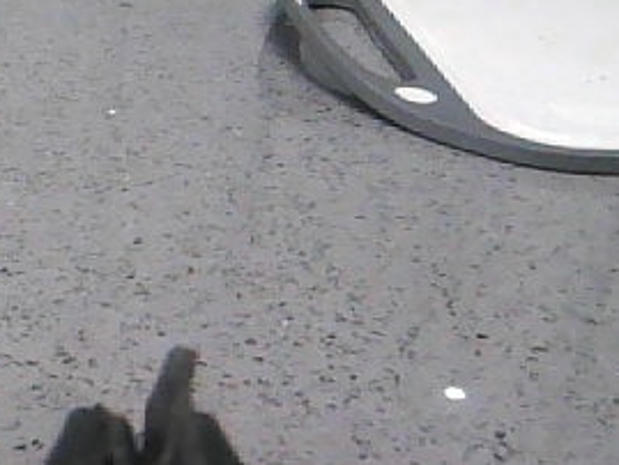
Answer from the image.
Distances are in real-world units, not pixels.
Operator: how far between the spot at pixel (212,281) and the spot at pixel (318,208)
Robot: The vector from the spot at pixel (212,281) to the spot at pixel (318,208) has a length of 6.1 cm.
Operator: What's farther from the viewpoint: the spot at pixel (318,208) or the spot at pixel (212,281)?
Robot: Comparing the spot at pixel (212,281) and the spot at pixel (318,208), the more distant object is the spot at pixel (318,208).
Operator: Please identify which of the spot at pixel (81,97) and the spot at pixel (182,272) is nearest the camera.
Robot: From the camera's viewpoint, the closer of the spot at pixel (81,97) and the spot at pixel (182,272) is the spot at pixel (182,272).
